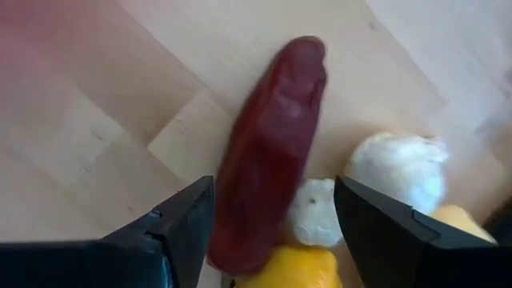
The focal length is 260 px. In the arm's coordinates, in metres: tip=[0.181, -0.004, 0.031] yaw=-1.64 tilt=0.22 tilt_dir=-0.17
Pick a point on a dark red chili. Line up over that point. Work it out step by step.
Dark red chili: pixel (271, 176)
Spot straight below the gripper: (277, 179)
Offset right in the image ≈ -0.002 m
Offset up in the image ≈ 0.002 m
Image right, in the arm's axes = (cos(yaw), sin(yaw)) = (cos(-1.64), sin(-1.64)) = (-0.069, -0.998)
Image up, in the arm's axes = (-sin(yaw), cos(yaw)) = (0.998, -0.069)
Move = offset right * image right + offset up * image up = -0.002 * (-0.069, -0.998) + 0.002 * (0.998, -0.069) = (0.002, 0.002) m
New position = tip + move = (0.181, -0.004) + (0.002, 0.002) = (0.183, -0.002) m
Length of the move = sqrt(0.002^2 + 0.002^2) = 0.003 m
Lined up before moving (within 0.02 m)? 0.003 < 0.02, so yes
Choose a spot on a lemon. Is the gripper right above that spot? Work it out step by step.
Lemon: pixel (288, 274)
Spot straight below the gripper: (277, 179)
Offset right in the image ≈ 0.005 m
Offset up in the image ≈ -0.045 m
Image right, in the arm's axes = (cos(yaw), sin(yaw)) = (cos(-1.64), sin(-1.64)) = (-0.069, -0.998)
Image up, in the arm's axes = (-sin(yaw), cos(yaw)) = (0.998, -0.069)
Move = offset right * image right + offset up * image up = 0.005 * (-0.069, -0.998) + (-0.045) * (0.998, -0.069) = (-0.045, -0.002) m
New position = tip + move = (0.181, -0.004) + (-0.045, -0.002) = (0.136, -0.006) m
Length of the move = sqrt((-0.045)^2 + (-0.002)^2) = 0.045 m
Lined up (within 0.02 m)? 0.045 >= 0.02, so no
